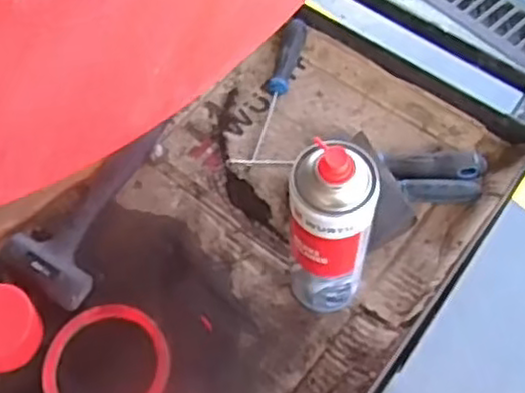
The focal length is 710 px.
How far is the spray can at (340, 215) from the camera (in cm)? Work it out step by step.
Edge pixels: (337, 140), (322, 313)
Real span ≈ 14.1 cm
Apparent span = √((337 - 322)² + (313 - 140)²) = 174 px
Distance = focal length · real span / apparent span = 710 · 14.1 / 174 = 57.5 cm
